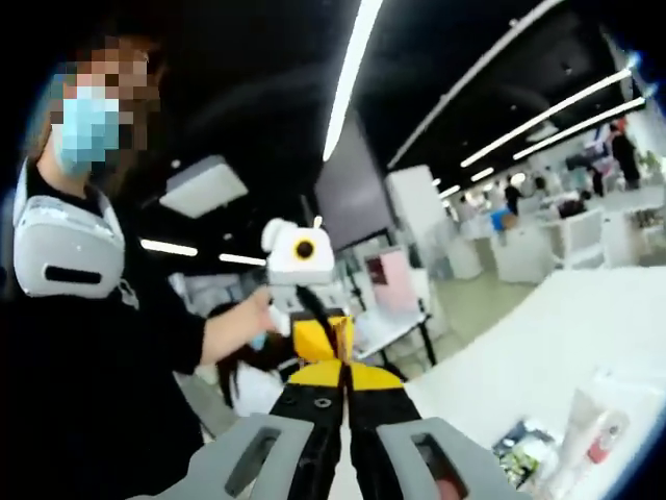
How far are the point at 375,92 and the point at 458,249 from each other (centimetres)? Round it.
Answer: 276 centimetres or so.
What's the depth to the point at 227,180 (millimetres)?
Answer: Estimated at 2314 millimetres.
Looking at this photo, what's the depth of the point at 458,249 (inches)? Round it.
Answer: 134 inches.
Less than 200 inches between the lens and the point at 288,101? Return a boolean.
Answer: true
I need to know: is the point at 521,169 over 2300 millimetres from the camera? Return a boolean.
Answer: true
